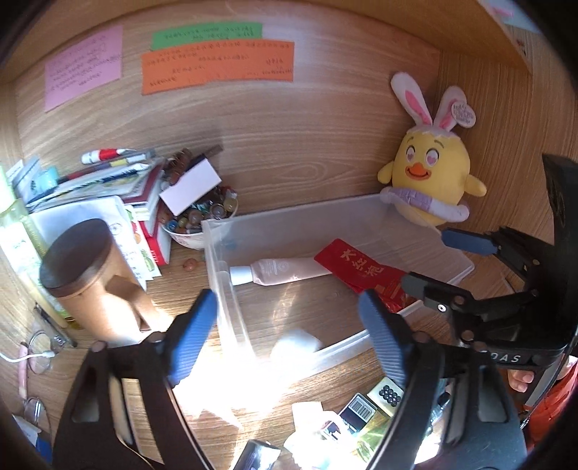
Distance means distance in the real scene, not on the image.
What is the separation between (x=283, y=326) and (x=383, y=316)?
0.149 metres

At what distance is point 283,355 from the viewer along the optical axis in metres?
0.188

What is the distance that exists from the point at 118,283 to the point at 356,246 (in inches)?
11.39

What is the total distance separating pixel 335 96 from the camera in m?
0.294

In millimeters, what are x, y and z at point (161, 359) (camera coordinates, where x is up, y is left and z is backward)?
(-45, 46, -61)

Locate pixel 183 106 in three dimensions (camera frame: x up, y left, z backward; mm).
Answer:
(170, 140, -236)

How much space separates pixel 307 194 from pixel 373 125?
177 mm

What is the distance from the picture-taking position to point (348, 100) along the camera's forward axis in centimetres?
30.3

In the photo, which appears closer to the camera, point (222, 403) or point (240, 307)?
point (222, 403)

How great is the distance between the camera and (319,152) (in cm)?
34.8

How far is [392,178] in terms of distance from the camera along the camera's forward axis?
1.244 feet

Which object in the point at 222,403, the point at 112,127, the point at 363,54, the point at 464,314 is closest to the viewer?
the point at 464,314

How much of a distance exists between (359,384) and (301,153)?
32.4 centimetres

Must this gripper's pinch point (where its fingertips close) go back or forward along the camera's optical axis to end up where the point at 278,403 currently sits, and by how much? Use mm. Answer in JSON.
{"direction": "forward", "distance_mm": 20}

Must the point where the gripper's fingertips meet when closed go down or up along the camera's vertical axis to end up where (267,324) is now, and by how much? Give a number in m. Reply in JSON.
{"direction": "down", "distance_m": 0.058}

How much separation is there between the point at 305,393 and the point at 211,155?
0.314m

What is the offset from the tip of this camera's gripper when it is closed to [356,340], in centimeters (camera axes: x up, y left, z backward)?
(-3.5, -4.4, 0.1)

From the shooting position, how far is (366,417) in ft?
0.427

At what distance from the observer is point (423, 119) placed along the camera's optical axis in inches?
12.10

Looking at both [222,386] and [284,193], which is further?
[284,193]

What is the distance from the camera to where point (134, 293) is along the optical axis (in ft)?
0.425

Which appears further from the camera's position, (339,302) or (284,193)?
(284,193)

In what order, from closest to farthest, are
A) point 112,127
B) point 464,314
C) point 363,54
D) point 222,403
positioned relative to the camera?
point 464,314, point 222,403, point 112,127, point 363,54

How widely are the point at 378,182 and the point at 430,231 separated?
0.218 metres

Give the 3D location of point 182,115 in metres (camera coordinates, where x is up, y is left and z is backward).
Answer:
(0.159, 0.142, -0.243)

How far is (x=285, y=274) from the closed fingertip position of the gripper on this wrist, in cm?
12.2

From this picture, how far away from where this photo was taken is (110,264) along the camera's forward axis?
0.433 ft
